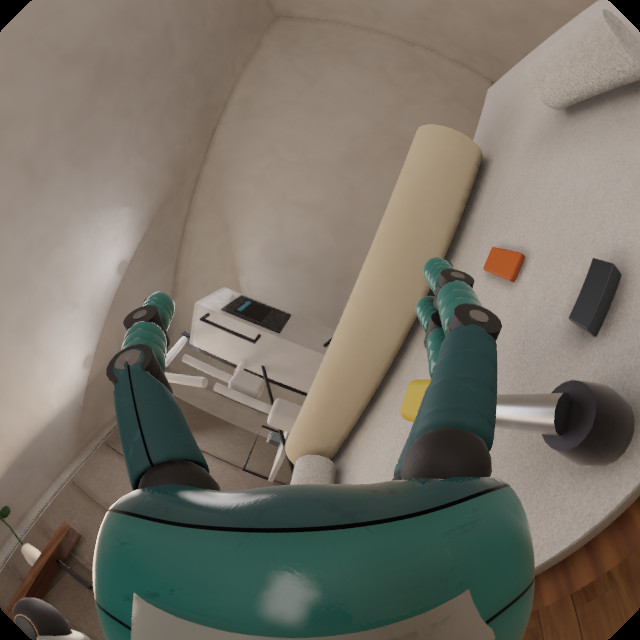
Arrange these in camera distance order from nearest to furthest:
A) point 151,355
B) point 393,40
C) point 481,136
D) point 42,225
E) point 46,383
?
1. point 151,355
2. point 481,136
3. point 42,225
4. point 46,383
5. point 393,40

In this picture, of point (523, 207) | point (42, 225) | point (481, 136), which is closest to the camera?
point (523, 207)

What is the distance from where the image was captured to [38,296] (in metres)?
1.07

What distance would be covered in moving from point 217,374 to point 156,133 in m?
2.18

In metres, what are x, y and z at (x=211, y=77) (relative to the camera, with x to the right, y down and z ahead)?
(-1.132, -2.529, 1.689)

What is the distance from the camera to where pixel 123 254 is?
1.93 metres

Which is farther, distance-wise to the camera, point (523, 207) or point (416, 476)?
point (523, 207)

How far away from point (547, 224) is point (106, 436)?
363.7cm

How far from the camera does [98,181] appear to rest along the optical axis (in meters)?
1.26

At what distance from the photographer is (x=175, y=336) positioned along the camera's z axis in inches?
133.39

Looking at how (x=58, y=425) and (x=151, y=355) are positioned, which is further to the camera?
(x=58, y=425)

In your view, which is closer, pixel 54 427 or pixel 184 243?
pixel 54 427

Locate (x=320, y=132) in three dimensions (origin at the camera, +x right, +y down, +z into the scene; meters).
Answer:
(0.005, -2.022, 2.295)

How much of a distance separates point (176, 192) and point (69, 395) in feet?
7.84

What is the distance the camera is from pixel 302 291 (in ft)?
9.68

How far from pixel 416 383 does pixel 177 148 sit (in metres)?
2.90

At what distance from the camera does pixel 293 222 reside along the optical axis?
105.76 inches

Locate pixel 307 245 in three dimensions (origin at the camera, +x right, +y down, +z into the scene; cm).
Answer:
(-13.7, -81.5, 276.1)

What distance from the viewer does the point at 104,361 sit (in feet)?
6.78

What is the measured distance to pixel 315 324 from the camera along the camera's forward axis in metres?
2.67

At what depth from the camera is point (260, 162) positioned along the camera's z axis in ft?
8.12

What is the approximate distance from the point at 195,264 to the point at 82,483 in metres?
2.89

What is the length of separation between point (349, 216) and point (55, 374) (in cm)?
327.6
